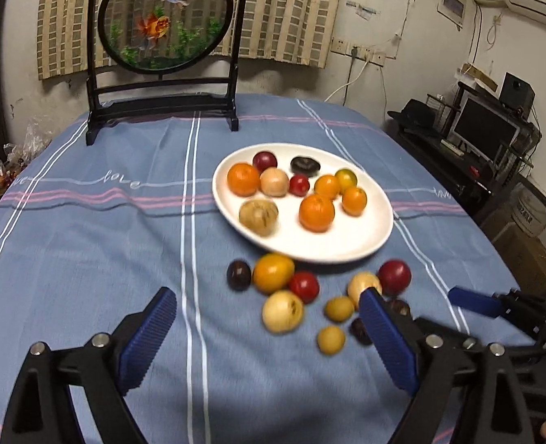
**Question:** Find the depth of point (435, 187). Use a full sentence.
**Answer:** The camera is separated from point (435, 187) by 18.4 inches.

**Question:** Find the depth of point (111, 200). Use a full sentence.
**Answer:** The camera is separated from point (111, 200) by 11.5 inches.

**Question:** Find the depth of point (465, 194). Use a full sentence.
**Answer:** The camera is separated from point (465, 194) by 33.7 inches.

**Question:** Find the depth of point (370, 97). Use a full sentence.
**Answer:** The camera is separated from point (370, 97) by 48.4 inches.

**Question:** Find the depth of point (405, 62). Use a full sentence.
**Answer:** The camera is separated from point (405, 62) by 43.1 inches.

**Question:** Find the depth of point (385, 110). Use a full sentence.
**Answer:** The camera is separated from point (385, 110) by 51.0 inches.

